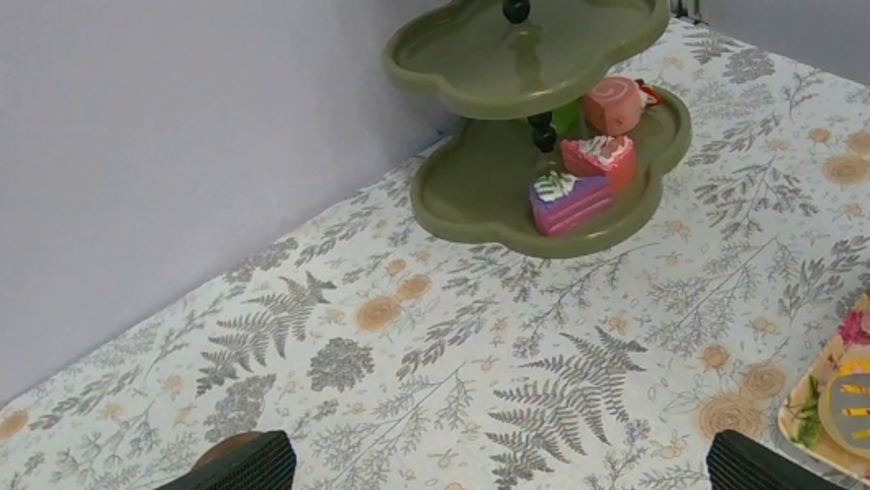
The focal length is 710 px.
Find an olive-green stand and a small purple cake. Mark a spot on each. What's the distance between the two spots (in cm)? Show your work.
Olive-green stand: pixel (518, 46), depth ≈ 57.7 cm
Small purple cake: pixel (570, 199), depth ≈ 61.4 cm
Difference across the image ≈ 12.6 cm
Depth difference = 61.4 − 57.7 = 3.7 cm
Distance = √(difference across the image² + depth difference²) = √(12.6² + 3.7²) = 13.1 cm
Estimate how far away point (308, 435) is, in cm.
55.2
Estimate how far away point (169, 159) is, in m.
0.627
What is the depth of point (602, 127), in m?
0.689
